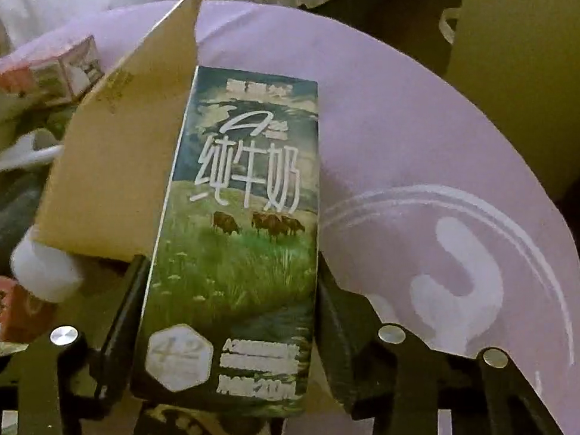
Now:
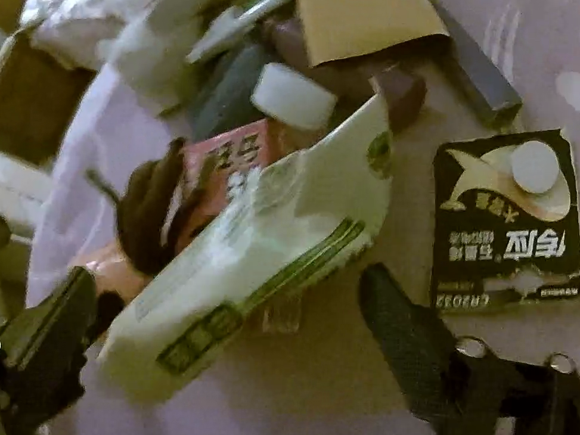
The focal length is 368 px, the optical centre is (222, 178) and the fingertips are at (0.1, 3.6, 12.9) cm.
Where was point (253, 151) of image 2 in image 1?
out of view
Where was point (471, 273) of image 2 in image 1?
out of view
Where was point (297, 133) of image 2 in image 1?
[41, 303]
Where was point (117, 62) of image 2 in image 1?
out of view
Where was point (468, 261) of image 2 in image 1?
out of view
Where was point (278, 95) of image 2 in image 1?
[26, 266]
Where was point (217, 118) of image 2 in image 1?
out of view
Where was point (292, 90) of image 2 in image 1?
[37, 266]
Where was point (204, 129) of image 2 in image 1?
out of view
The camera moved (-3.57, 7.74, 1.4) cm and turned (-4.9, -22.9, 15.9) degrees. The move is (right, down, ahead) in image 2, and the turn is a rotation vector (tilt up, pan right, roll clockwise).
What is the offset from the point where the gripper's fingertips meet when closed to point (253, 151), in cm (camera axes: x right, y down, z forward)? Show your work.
Match in image 1: out of view, so can't triangulate
Estimated depth: about 16.2 cm
Right of the camera = (x - centre x) * depth / focal length = (253 - 222) * 16.2 / 368 = 1.4 cm
Down from the camera = (y - centre y) * depth / focal length = (151 - 178) * 16.2 / 368 = -1.2 cm
From the fingertips = (right, down, depth) - fingertips = (1.4, -1.2, 16.2) - (0.1, 3.6, 12.9) = (1.3, -4.8, 3.3) cm
Between the fingers? no
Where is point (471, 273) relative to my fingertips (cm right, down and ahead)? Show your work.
Match in image 1: out of view, so can't triangulate
Estimated depth: about 11.1 cm
Right of the camera: about 9.3 cm
Down from the camera: about 3.6 cm
From the fingertips = (right, down, depth) - fingertips = (9.3, 3.6, 11.1) - (0.1, 3.6, 12.9) = (9.2, 0.0, -1.8) cm
Between the fingers? no
